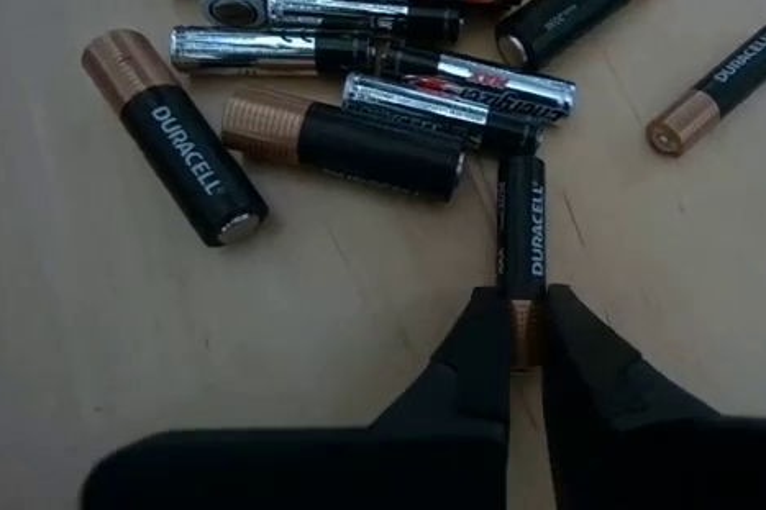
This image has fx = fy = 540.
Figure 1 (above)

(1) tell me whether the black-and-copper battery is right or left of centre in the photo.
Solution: Left
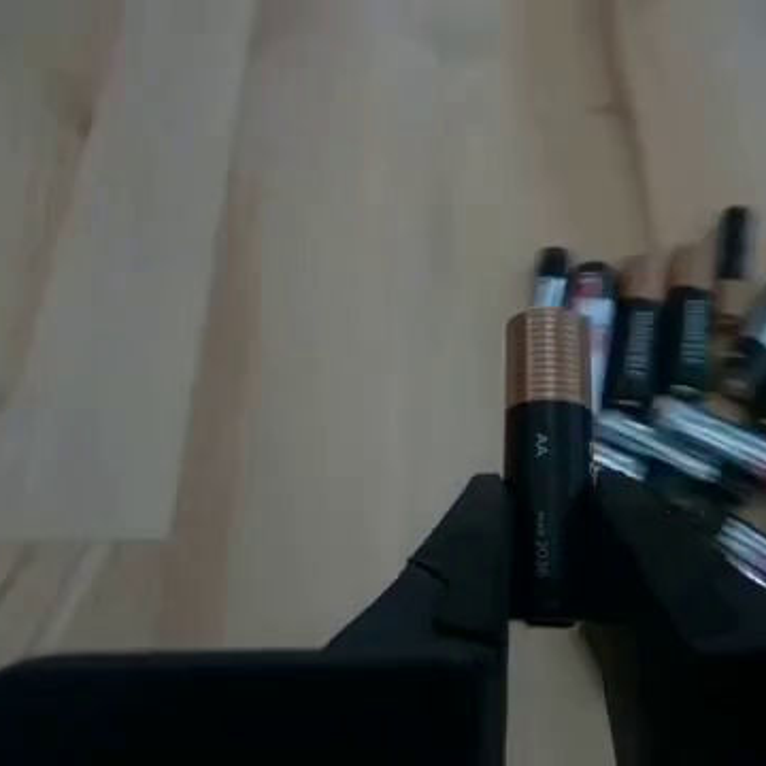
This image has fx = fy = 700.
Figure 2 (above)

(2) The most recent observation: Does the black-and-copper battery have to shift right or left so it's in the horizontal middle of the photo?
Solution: Left
